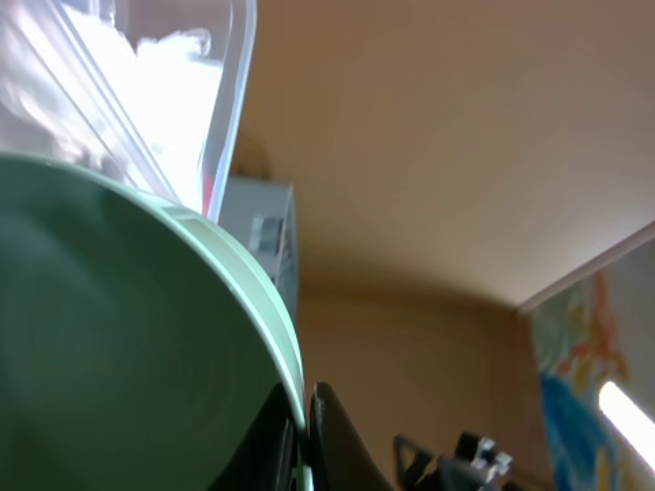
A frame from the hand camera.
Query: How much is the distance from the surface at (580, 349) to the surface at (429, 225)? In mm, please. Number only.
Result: 2329
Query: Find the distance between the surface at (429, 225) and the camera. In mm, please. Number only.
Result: 891
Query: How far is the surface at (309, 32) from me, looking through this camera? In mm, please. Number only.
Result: 506
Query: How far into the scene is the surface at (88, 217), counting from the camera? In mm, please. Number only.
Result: 121
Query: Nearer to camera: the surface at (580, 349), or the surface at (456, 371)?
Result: surface at (456, 371)
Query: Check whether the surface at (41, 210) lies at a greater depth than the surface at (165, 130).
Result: No.
